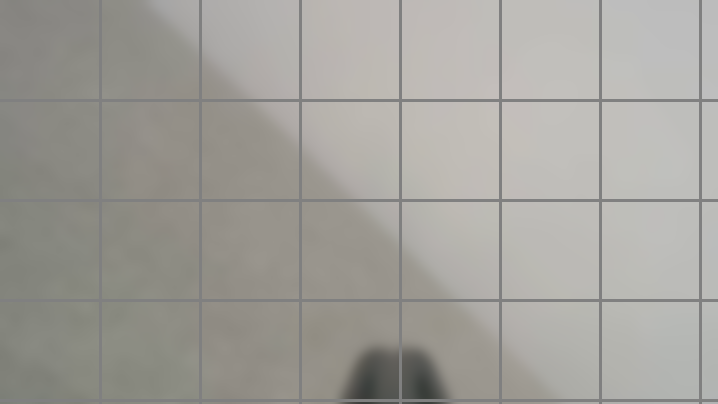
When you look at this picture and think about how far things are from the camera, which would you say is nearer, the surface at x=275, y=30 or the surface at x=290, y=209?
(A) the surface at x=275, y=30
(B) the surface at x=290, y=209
B
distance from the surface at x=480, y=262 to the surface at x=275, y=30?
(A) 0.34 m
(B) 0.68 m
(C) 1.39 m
A
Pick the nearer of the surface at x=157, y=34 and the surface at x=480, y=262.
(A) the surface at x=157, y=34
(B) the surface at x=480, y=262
A
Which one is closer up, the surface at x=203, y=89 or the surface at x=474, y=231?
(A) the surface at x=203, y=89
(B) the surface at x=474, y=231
A
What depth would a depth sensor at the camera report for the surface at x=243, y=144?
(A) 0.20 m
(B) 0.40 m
B
